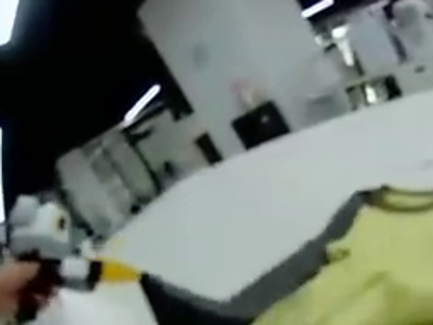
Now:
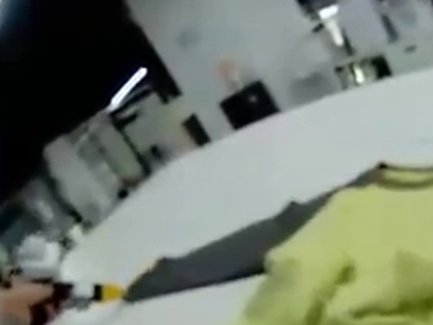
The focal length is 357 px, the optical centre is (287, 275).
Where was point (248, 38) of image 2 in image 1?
[260, 57]
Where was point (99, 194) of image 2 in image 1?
[111, 209]
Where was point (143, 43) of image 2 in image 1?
[156, 60]
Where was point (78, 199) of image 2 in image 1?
[90, 213]
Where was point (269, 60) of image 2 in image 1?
[281, 79]
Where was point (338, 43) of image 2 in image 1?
[349, 63]
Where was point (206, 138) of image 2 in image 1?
[218, 157]
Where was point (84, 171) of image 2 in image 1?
[96, 184]
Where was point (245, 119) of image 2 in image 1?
[257, 139]
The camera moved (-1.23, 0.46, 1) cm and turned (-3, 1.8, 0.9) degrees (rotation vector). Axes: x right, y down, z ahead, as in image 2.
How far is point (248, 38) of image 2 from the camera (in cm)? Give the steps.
In image 1: (260, 57)
Lens distortion: too large to triangulate
Depth ≈ 241.4 cm
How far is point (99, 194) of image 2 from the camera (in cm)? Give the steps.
In image 1: (111, 209)
Lens distortion: too large to triangulate
Depth ≈ 508.9 cm
